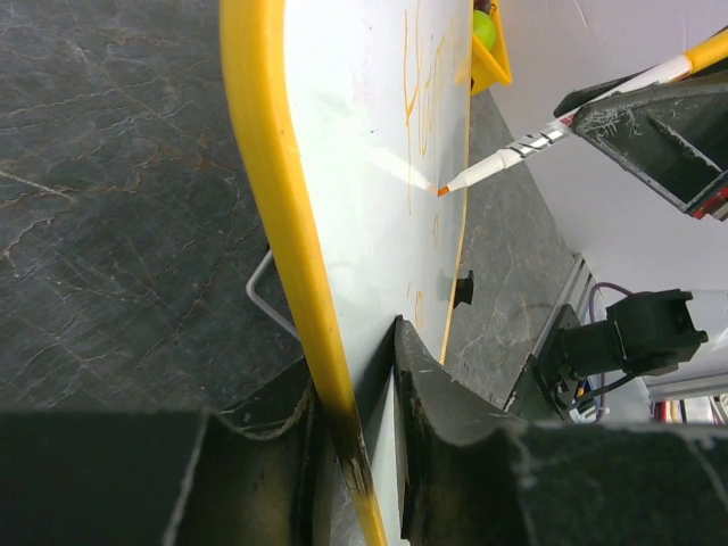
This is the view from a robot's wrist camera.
1. Which way should I jog the tool to line it up with the marker seen at (711, 51), left or right?
right
2. How much further along its pointing direction must the tool tip go to reach the level of the marker seen at (711, 51)?
13.0 cm
